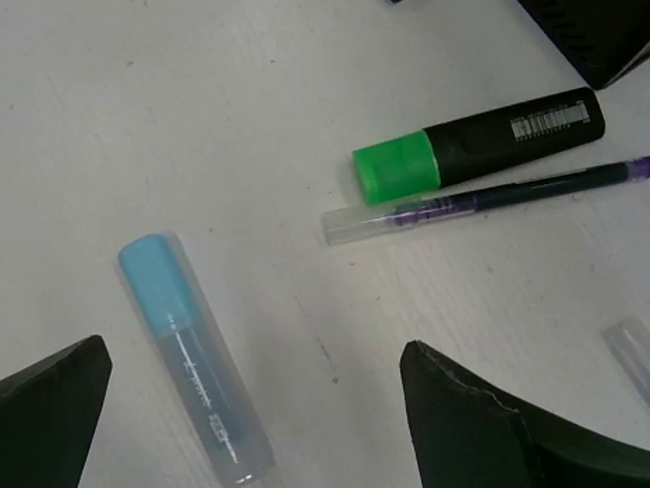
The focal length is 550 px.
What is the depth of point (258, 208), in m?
0.258
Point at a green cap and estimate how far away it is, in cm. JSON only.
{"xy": [398, 168], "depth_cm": 23.7}
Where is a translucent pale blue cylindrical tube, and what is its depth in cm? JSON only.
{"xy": [195, 361], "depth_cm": 25.3}
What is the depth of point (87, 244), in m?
0.269
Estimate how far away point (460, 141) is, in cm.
23.5
